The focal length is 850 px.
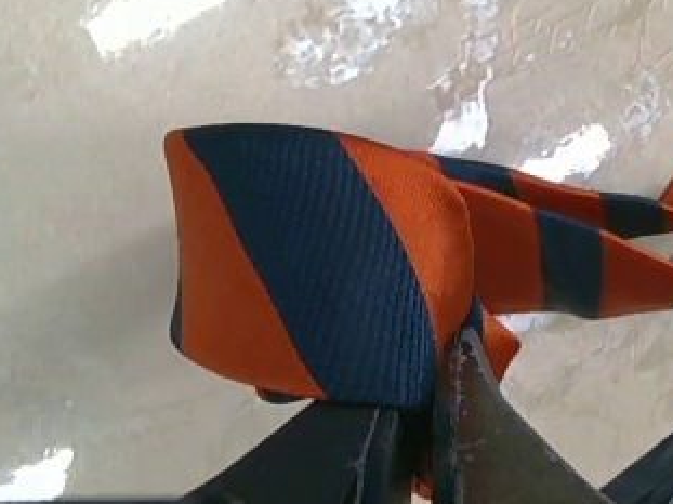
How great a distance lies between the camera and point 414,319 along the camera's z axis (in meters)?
0.116

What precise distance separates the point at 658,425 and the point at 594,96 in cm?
12.6

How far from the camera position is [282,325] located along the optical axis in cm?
11.5

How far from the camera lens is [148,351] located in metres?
0.267

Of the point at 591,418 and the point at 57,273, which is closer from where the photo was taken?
the point at 57,273

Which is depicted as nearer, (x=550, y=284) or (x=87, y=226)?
(x=550, y=284)

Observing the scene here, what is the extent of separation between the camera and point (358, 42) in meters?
0.268

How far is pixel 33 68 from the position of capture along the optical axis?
0.826ft

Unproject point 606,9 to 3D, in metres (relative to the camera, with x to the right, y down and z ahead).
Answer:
(0.095, -0.086, 0.283)

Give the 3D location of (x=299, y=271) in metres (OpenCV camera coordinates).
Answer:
(-0.005, 0.003, 0.116)

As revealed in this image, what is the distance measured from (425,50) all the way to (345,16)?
0.093 ft

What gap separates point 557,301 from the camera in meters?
0.232

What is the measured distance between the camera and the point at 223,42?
261mm

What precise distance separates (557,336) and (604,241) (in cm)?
7.5

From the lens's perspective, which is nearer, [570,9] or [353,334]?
[353,334]

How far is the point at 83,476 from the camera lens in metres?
0.268

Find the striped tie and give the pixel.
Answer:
(321,260)

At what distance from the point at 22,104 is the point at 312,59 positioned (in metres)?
0.084
